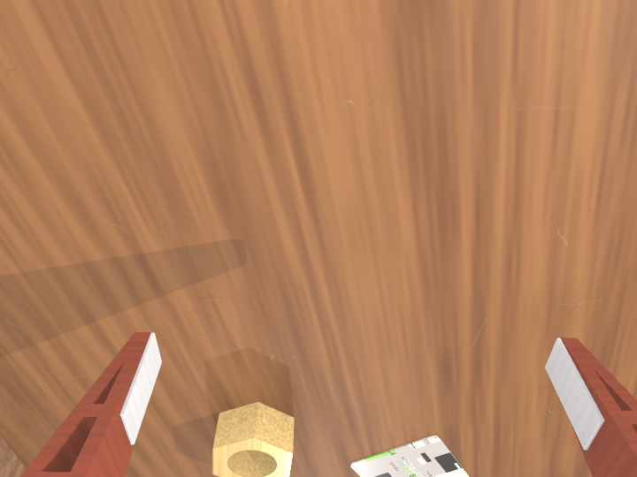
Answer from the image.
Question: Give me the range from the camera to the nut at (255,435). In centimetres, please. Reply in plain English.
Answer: The distance between the lens and the nut at (255,435) is 23.2 cm.

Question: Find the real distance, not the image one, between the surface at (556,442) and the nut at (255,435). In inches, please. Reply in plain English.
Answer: In the real scene, the surface at (556,442) and the nut at (255,435) are separated by 6.5 in, point to point.

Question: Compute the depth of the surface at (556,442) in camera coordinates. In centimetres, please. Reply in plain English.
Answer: In this image, the depth of the surface at (556,442) is roughly 26.9 cm.

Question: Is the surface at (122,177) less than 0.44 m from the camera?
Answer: Yes

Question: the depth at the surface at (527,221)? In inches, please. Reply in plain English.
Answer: The surface at (527,221) lies at roughly 7.4 in from the camera.

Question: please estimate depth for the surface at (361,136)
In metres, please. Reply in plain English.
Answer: From the lens, the surface at (361,136) is about 0.167 m away.

